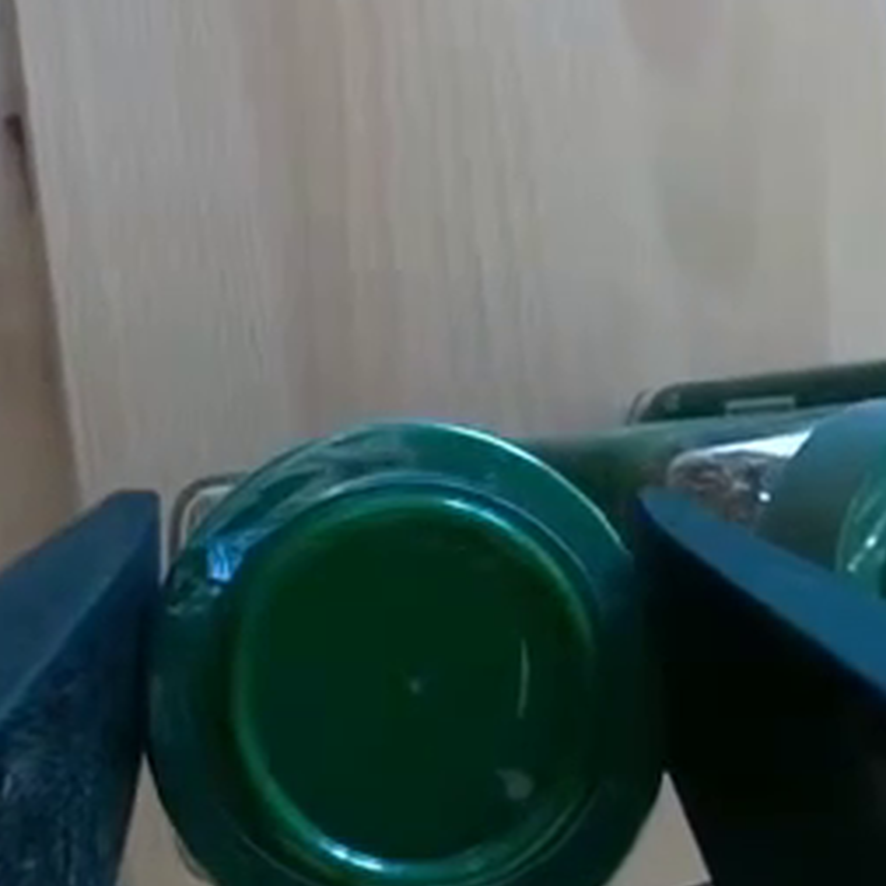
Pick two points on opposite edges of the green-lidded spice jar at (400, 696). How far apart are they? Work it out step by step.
Physical span ≈ 4.2 cm
Edge pixels: (152, 696), (660, 696)
Span in pixels = 660 − 152 = 508 px
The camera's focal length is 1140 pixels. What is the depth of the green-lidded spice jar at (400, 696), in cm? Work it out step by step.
Distance = focal length × physical span / span in pixels = 1140 × 4.2 / 508 = 9.4 cm
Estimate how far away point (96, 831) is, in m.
0.083
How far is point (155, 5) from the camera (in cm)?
20.9
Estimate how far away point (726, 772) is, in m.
0.085
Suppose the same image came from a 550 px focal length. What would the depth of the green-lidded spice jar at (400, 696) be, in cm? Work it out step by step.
Distance = focal length × physical span / span in pixels = 550 × 4.2 / 508 = 4.5 cm
